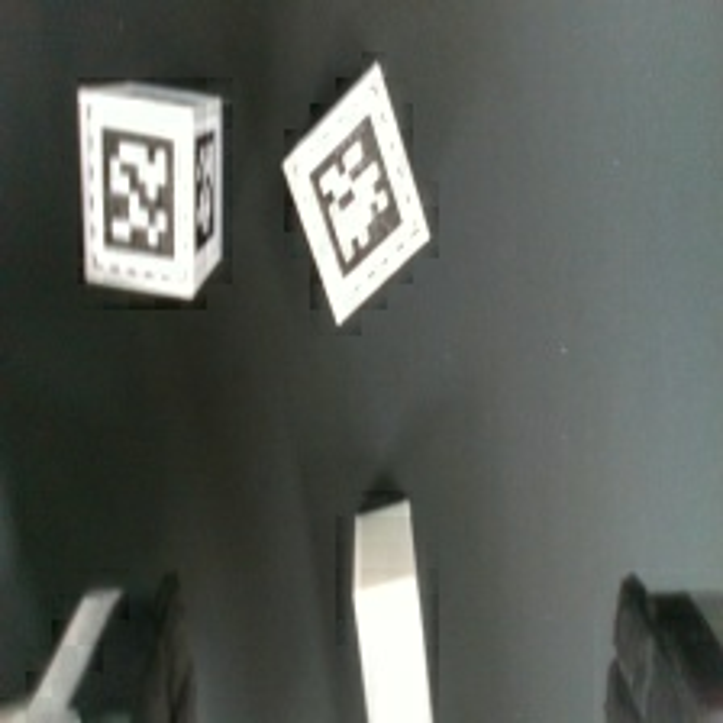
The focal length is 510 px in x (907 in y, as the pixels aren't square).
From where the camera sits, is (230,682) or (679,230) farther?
(230,682)

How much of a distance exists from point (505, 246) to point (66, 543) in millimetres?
177

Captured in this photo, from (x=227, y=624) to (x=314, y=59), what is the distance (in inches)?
5.00

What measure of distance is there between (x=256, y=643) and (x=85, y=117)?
126 millimetres

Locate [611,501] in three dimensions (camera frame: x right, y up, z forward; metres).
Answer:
(0.093, -0.031, 0.195)

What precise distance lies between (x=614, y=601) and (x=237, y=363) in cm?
15.6

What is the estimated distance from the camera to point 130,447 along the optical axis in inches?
7.51

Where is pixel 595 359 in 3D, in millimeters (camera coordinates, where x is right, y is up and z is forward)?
(83, -1, 185)

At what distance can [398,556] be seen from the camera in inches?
6.91

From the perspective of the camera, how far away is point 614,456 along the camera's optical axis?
19.2cm

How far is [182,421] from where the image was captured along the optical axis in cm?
18.9

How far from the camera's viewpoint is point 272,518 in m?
0.196

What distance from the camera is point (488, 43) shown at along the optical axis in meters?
0.166

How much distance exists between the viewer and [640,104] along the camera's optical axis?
0.170 meters

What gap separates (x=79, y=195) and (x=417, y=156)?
4.54 inches

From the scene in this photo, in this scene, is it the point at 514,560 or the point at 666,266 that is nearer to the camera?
the point at 666,266

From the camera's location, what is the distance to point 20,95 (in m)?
0.168

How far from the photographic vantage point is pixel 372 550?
181 millimetres

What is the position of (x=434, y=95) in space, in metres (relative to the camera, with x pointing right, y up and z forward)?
(0.022, 0.048, 0.169)

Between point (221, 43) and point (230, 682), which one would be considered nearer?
point (221, 43)

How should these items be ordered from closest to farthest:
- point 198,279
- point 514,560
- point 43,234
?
point 198,279, point 43,234, point 514,560

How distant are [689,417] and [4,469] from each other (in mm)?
256

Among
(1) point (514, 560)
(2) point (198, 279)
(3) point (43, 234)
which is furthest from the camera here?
(1) point (514, 560)
